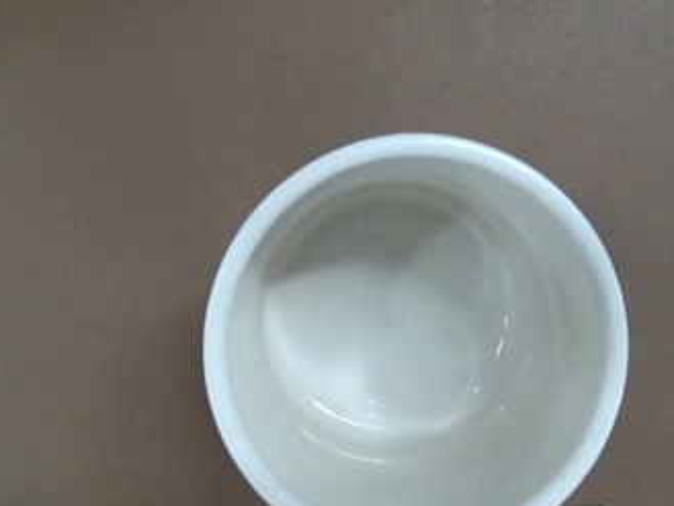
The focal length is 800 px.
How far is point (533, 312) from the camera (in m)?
0.232
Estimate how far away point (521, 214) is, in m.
0.192
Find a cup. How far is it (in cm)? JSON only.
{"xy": [414, 326], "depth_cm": 24.7}
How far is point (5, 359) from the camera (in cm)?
25.1
